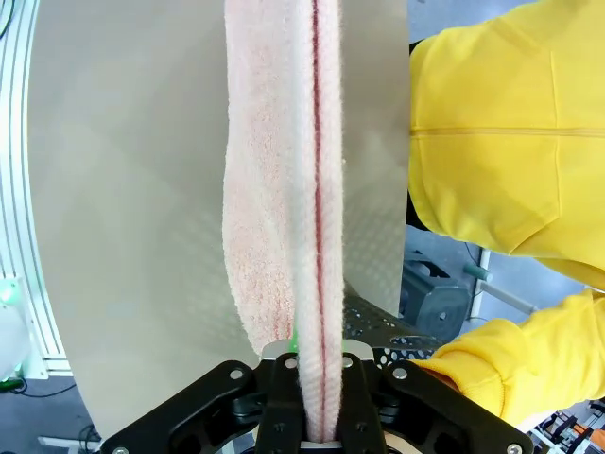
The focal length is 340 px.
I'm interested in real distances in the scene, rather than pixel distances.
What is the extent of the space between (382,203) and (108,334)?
49.1 cm

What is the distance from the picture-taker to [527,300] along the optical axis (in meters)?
2.063

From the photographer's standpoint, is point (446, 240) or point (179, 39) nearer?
point (179, 39)

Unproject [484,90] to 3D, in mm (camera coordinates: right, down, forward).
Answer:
(240, -190, 383)

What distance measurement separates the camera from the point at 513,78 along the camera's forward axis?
33.9cm

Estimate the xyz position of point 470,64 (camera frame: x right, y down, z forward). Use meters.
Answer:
(0.234, -0.237, 0.401)

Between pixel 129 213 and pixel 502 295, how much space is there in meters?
1.871

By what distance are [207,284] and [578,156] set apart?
0.518 m

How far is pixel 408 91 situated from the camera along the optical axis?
518mm

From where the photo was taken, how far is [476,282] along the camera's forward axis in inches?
71.17

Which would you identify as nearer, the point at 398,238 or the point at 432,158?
the point at 432,158

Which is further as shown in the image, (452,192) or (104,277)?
(452,192)

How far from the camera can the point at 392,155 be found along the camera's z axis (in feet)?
1.758

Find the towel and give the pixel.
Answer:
(294, 188)

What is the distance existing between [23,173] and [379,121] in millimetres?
648

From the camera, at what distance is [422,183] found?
0.566 m

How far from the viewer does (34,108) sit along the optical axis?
35.7 centimetres

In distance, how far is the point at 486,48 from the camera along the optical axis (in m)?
0.373
